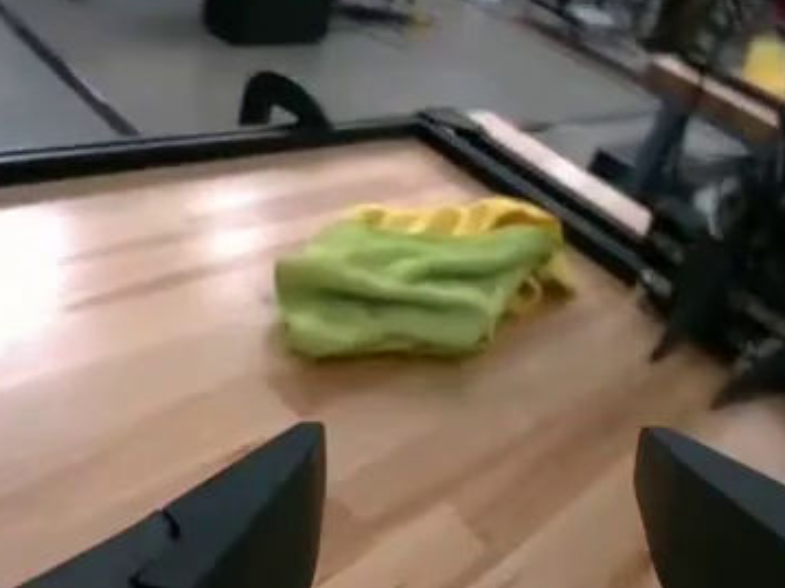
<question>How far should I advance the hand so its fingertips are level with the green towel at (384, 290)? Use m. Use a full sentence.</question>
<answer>Only counting the approach direction, the green towel at (384, 290) is forward of the fingertip plane by 0.348 m.</answer>
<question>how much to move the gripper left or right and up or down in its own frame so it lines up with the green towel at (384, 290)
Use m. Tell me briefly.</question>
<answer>The gripper should go 0.042 m left and 0.073 m down.</answer>
